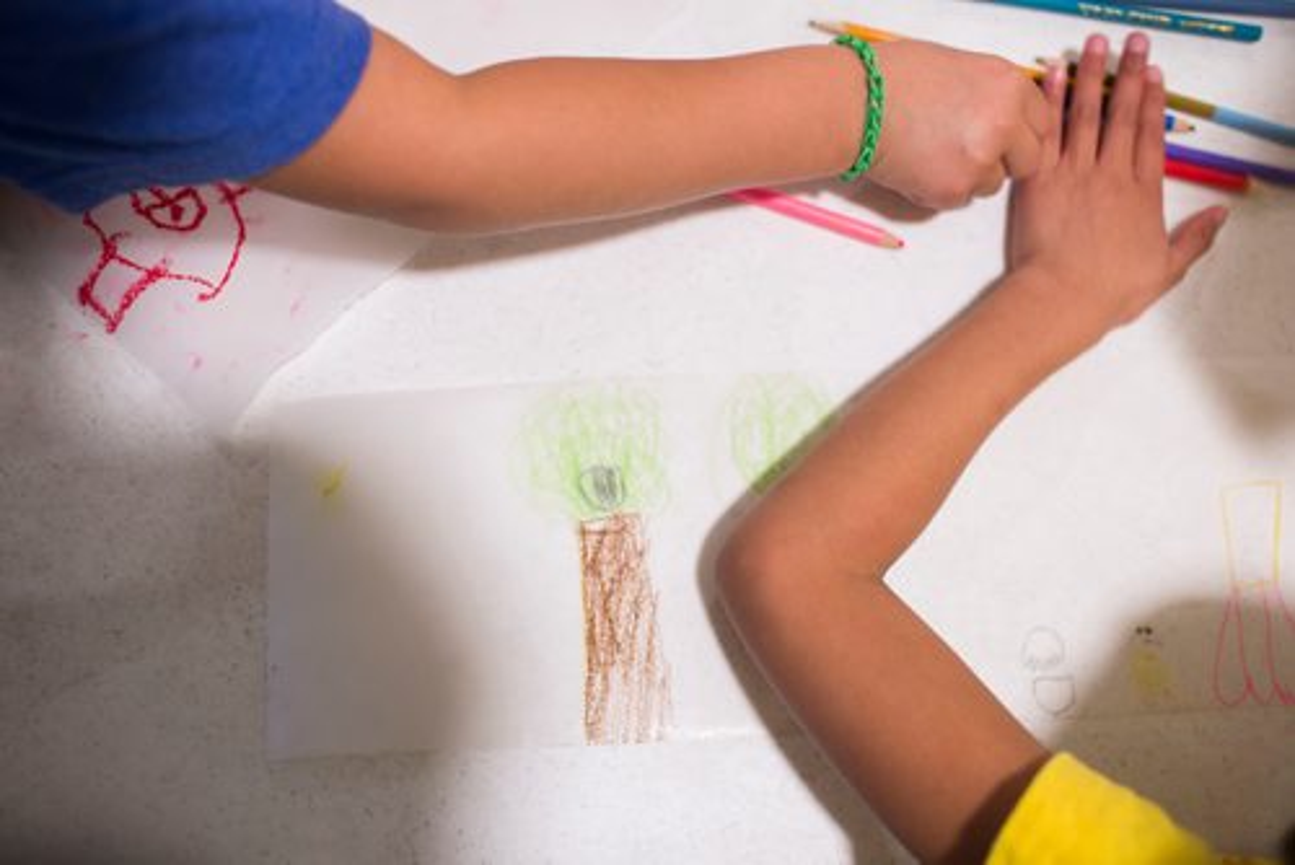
Input: how far is it the pink colored pencil at (819,216) to the green beaded bracelet at (871,104)
Output: 0.059 m
Input: The spot at pixel (609,358) and the spot at pixel (1195,615): distance?
Output: 0.286 m
Input: From this vantage point, how far off is the pink colored pencil at (819,216)?
Output: 0.731 m
